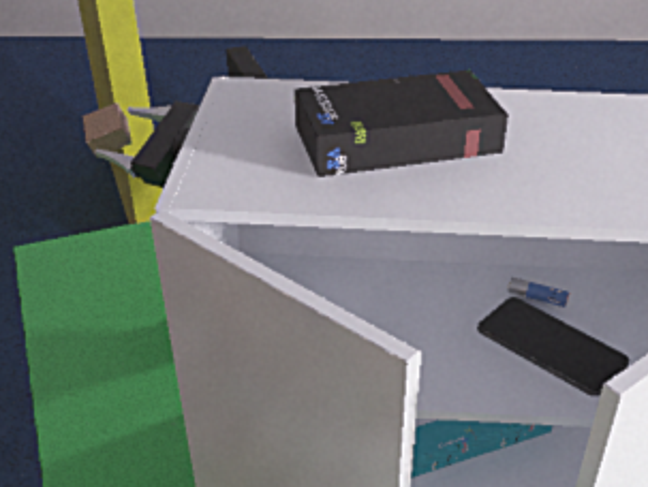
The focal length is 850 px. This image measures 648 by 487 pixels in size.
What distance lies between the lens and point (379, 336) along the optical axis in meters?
0.566

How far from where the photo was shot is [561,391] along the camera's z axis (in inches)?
32.29

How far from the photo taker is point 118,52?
2.218 meters

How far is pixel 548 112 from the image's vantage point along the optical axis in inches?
32.25

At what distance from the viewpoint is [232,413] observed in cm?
74.8

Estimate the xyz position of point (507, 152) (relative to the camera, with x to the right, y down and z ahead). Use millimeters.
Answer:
(165, -81, 758)

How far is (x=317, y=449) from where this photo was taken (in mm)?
677

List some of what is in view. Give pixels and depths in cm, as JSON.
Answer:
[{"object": "phone", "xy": [552, 344], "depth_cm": 86.2}, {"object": "box", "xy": [108, 129], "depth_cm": 130.9}]

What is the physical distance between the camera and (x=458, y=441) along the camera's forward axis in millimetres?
1007

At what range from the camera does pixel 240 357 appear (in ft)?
2.267

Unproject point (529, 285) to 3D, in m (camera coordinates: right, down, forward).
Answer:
(0.227, 0.046, 0.926)
